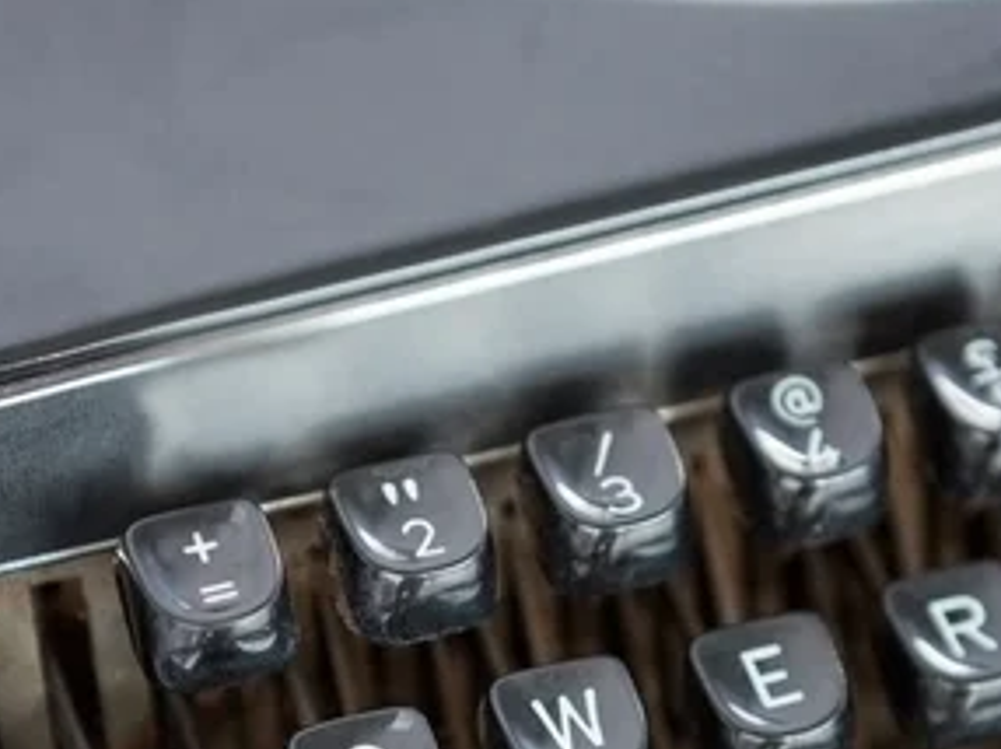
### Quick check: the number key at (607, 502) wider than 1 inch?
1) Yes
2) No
2)

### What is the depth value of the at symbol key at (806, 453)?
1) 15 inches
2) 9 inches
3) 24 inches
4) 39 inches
1)

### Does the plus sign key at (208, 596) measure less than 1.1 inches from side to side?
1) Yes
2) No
1)

